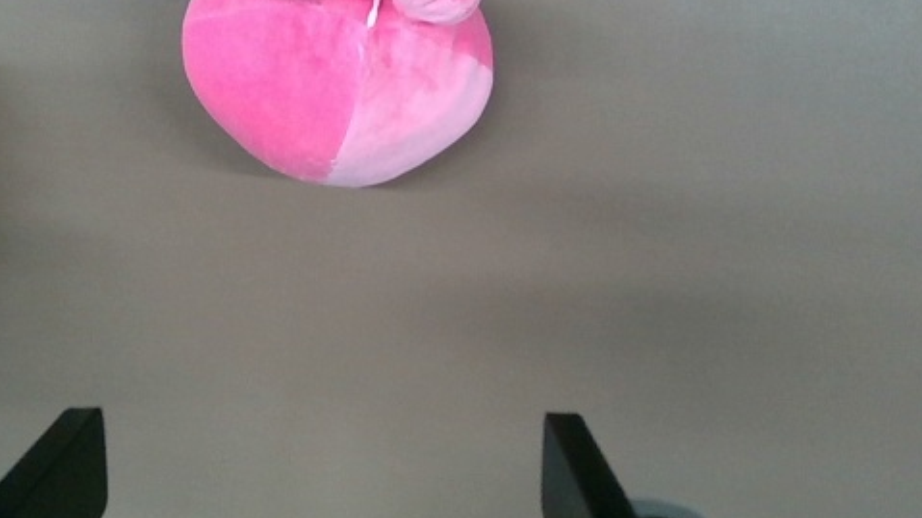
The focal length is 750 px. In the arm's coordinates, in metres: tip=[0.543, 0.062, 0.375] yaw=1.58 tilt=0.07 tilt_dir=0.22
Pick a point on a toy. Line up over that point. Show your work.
Toy: at (335, 43)
Spot straight below the gripper: (351, 181)
Error right in the picture ≈ -0.005 m
Error up in the picture ≈ 0.078 m
Picture right, in the arm's axes = (cos(yaw), sin(yaw)) = (cos(1.58), sin(1.58)) = (-0.009, 1.000)
Picture up, in the arm's axes = (-sin(yaw), cos(yaw)) = (-1.000, -0.009)
Move = error right × picture right + error up × picture up = -0.005 × (-0.009, 1.000) + 0.078 × (-1.000, -0.009) = (-0.078, -0.006) m
Goal = tip + move = (0.543, 0.062) + (-0.078, -0.006) = (0.465, 0.056) m
Length of the move = √((-0.078)² + (-0.006)²) = 0.078 m
Lined up to begin with (within 0.02 m)? 0.078 ≥ 0.02, so no
